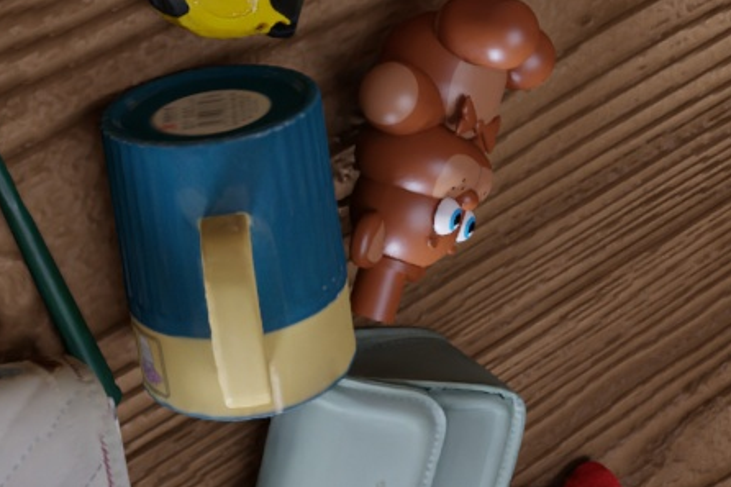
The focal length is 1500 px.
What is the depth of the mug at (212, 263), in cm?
53.0
